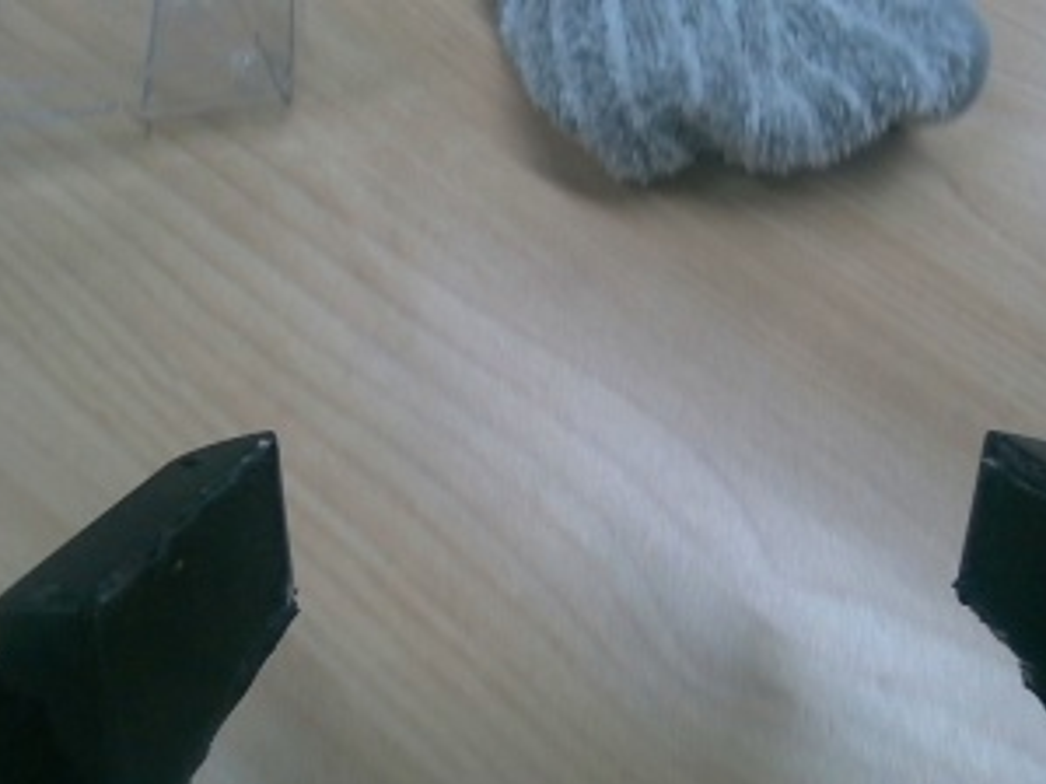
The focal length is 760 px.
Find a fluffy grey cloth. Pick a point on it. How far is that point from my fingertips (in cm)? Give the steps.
Where the fingertips would meet: pixel (618, 463), depth ~ 11.2 cm
Fluffy grey cloth: pixel (767, 82), depth ~ 17.0 cm
Forward = object depth - fingertip depth = 17.0 - 11.2 = 5.8 cm
Right of the fingertips ~ 3.8 cm
Down from the fingertips ~ -8.2 cm
Distance = sqrt(forward**2 + right**2 + down**2) = sqrt(5.8**2 + 3.8**2 + (-8.2)**2) = 10.7 cm
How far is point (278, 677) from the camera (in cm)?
15.3
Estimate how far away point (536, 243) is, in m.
0.19
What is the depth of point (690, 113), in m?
0.17
